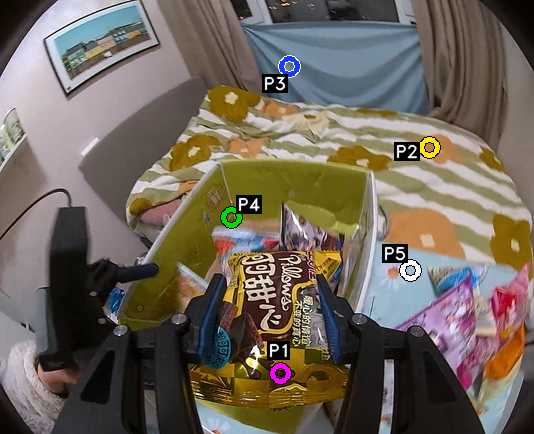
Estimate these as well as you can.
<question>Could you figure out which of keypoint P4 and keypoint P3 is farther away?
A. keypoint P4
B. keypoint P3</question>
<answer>B</answer>
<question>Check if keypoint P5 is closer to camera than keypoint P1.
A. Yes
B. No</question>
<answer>B</answer>
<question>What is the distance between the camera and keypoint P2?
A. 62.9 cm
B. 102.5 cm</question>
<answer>A</answer>
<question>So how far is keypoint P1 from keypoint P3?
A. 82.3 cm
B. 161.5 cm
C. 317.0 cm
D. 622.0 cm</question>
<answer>B</answer>
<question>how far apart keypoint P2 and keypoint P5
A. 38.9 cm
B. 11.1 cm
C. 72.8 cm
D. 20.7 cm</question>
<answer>C</answer>
